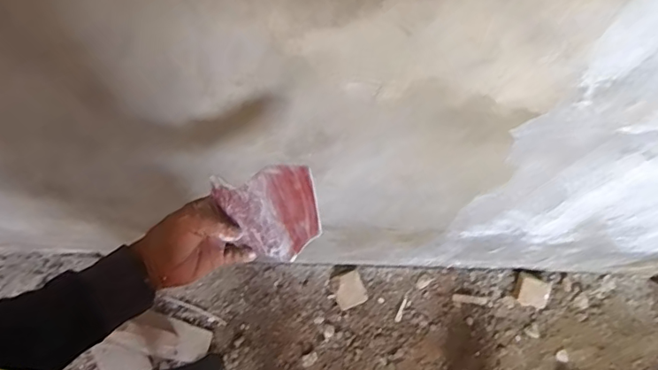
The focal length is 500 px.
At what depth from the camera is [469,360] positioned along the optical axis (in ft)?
4.87

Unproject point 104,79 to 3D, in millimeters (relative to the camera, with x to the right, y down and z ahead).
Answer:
(-243, -115, 546)

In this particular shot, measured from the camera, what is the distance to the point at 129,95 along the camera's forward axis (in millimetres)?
575

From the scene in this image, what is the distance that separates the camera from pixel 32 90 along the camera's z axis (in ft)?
1.88

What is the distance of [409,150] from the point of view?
0.72m

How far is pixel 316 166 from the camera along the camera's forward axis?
757 millimetres

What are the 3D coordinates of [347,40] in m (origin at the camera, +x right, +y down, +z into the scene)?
(0.017, -0.136, 0.474)

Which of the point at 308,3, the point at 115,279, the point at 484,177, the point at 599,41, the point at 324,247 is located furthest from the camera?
the point at 324,247

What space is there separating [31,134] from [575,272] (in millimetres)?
1501

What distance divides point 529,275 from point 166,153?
1226 mm

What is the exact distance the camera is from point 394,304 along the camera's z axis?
150.7 centimetres

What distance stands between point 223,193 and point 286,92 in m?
0.14

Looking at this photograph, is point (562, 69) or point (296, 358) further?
point (296, 358)

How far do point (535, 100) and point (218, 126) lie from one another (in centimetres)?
38.5

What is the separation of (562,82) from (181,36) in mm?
400

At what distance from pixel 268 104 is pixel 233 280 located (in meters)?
0.96

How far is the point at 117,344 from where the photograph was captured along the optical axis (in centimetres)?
129.6

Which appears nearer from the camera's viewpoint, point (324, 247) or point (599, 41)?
point (599, 41)

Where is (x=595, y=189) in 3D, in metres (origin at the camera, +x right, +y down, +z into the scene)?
(0.459, 0.008, 0.865)

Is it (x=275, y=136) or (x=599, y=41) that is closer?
(x=599, y=41)

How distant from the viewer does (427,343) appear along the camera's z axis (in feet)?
4.88

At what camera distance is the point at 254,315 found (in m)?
1.44

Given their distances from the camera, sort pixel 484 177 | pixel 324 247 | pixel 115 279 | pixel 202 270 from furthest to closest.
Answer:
1. pixel 324 247
2. pixel 484 177
3. pixel 202 270
4. pixel 115 279
